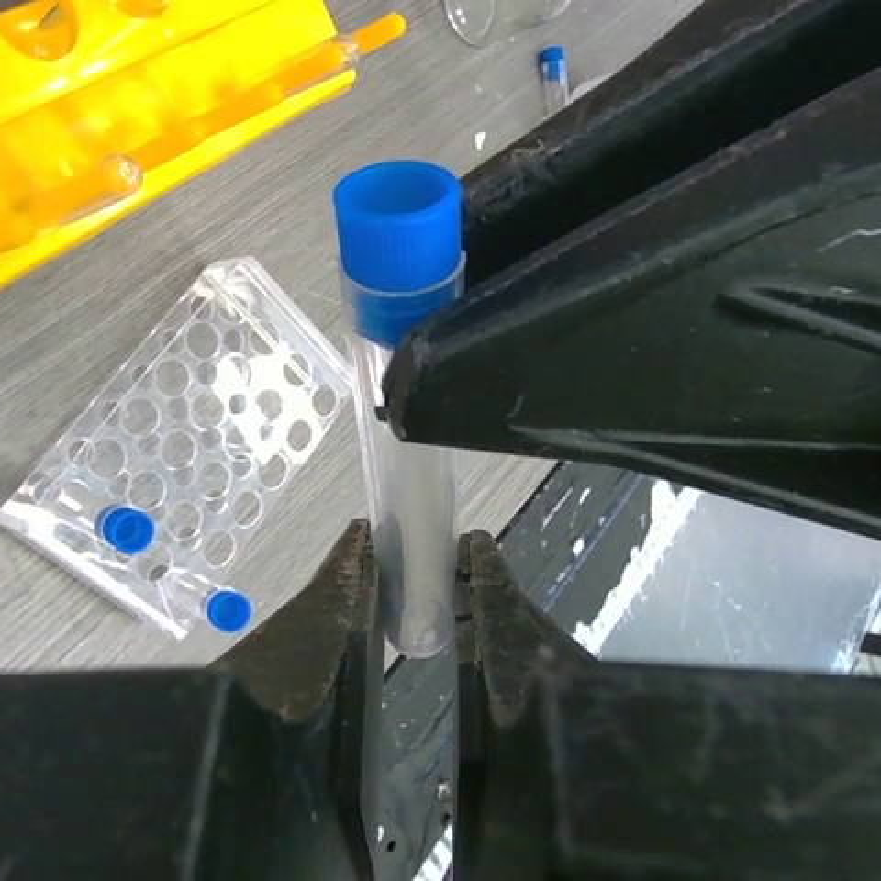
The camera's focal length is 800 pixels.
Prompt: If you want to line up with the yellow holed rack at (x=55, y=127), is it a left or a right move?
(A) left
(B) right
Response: A

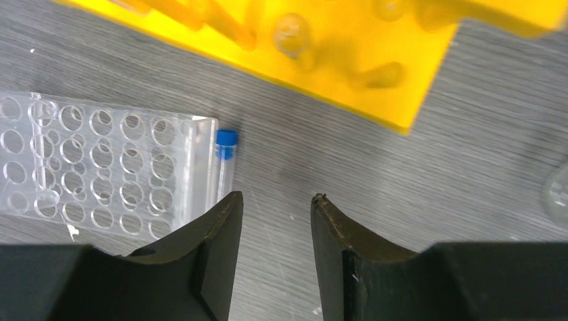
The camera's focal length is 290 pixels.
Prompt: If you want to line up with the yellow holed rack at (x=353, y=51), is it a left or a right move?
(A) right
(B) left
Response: A

